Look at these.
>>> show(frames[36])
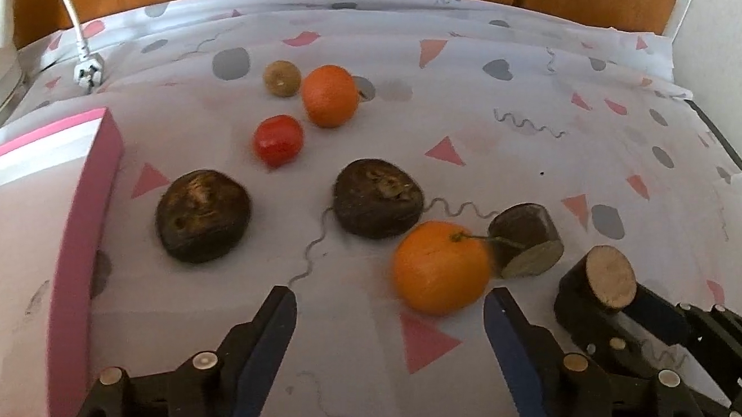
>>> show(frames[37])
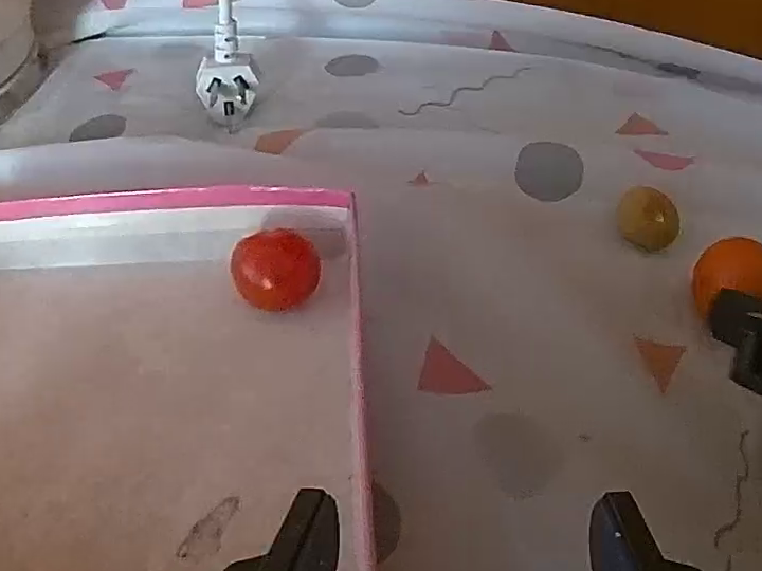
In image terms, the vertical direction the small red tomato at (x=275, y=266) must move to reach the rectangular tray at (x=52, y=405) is down.
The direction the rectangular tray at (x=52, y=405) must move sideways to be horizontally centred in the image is right.
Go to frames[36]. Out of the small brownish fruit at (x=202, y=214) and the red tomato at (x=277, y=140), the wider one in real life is the small brownish fruit.
